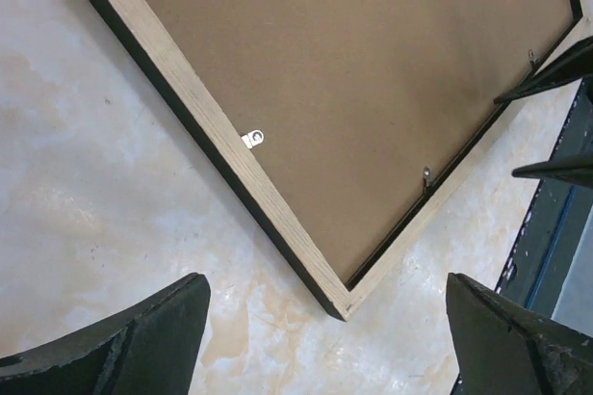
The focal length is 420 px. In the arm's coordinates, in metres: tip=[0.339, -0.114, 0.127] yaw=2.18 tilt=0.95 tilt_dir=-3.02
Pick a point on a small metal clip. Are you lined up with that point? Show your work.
Small metal clip: at (252, 139)
Going straight down, the gripper lands at: (219, 253)
Offset right in the picture ~ 0.016 m
Offset up in the picture ~ 0.065 m
Picture right, in the arm's axes = (cos(yaw), sin(yaw)) = (cos(2.18), sin(2.18)) = (-0.572, 0.820)
Picture up, in the arm's axes = (-sin(yaw), cos(yaw)) = (-0.820, -0.572)
Move = offset right * picture right + offset up * picture up = 0.016 * (-0.572, 0.820) + 0.065 * (-0.820, -0.572) = (-0.062, -0.024) m
New position = tip + move = (0.339, -0.114) + (-0.062, -0.024) = (0.277, -0.138) m
Distance to move = sqrt((-0.062)**2 + (-0.024)**2) = 0.066 m
Lined up (within 0.02 m)? 0.066 >= 0.02, so no
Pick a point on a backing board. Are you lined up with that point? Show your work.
Backing board: at (366, 81)
Going straight down, the gripper lands at: (219, 253)
Offset right in the picture ~ 0.103 m
Offset up in the picture ~ 0.113 m
Picture right, in the arm's axes = (cos(yaw), sin(yaw)) = (cos(2.18), sin(2.18)) = (-0.572, 0.820)
Picture up, in the arm's axes = (-sin(yaw), cos(yaw)) = (-0.820, -0.572)
Move = offset right * picture right + offset up * picture up = 0.103 * (-0.572, 0.820) + 0.113 * (-0.820, -0.572) = (-0.152, 0.020) m
New position = tip + move = (0.339, -0.114) + (-0.152, 0.020) = (0.187, -0.094) m
Distance to move = sqrt((-0.152)**2 + 0.020**2) = 0.153 m
Lined up (within 0.02 m)? 0.153 >= 0.02, so no
